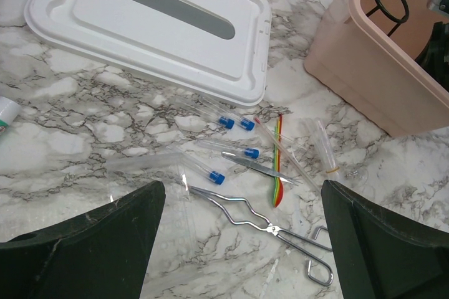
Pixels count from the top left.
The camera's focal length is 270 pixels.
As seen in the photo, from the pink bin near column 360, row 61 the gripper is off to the left.
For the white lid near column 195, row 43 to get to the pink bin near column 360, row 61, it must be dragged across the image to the right.
